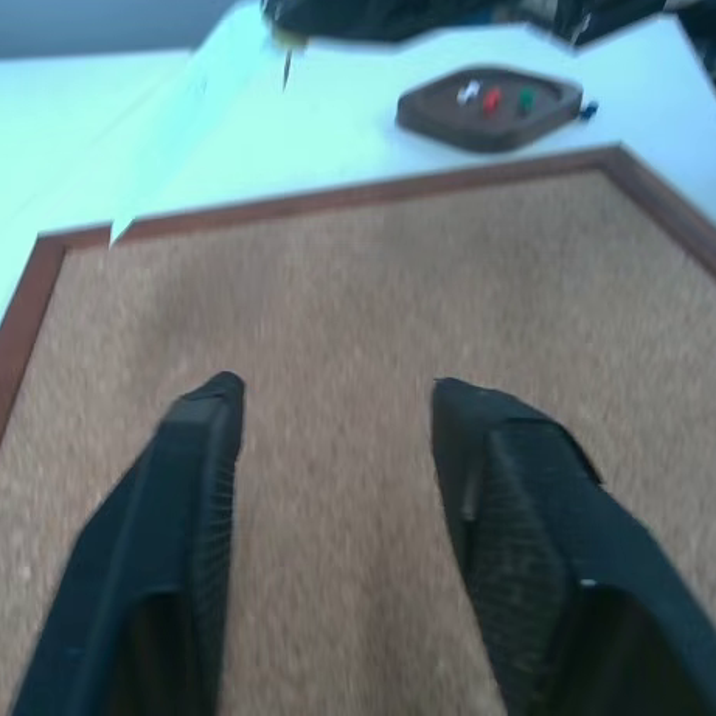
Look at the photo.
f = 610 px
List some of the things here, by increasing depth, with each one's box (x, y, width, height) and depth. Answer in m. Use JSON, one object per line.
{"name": "green push pin", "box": [519, 89, 17, 26], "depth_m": 0.352}
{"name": "red push pin", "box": [483, 87, 19, 28], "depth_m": 0.357}
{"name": "brown tray", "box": [396, 65, 186, 87], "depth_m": 0.360}

